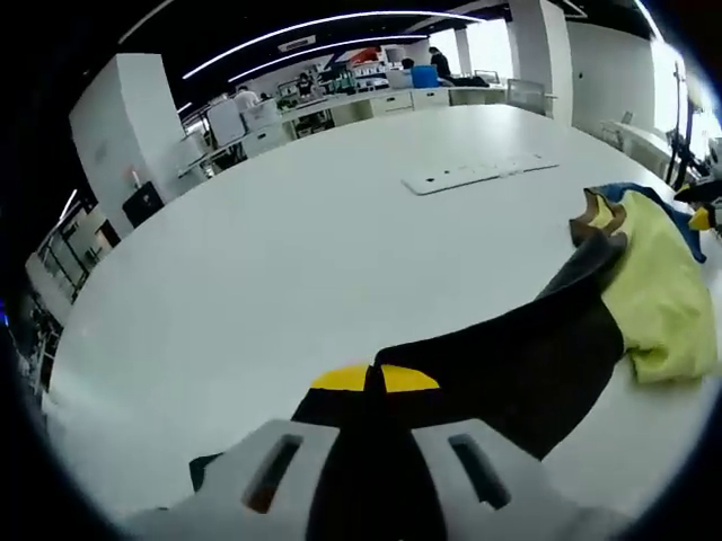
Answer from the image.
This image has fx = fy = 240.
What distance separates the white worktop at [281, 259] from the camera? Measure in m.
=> Roughly 0.238 m from the viewpoint.
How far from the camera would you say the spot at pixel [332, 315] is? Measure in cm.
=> It's about 17.6 cm away.
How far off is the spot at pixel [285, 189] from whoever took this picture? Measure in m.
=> The spot at pixel [285, 189] sits about 0.379 m away.
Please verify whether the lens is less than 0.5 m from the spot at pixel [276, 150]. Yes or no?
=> no
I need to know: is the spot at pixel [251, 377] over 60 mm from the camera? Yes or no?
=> yes
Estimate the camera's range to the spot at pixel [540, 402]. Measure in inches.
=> It's 3.7 in away.
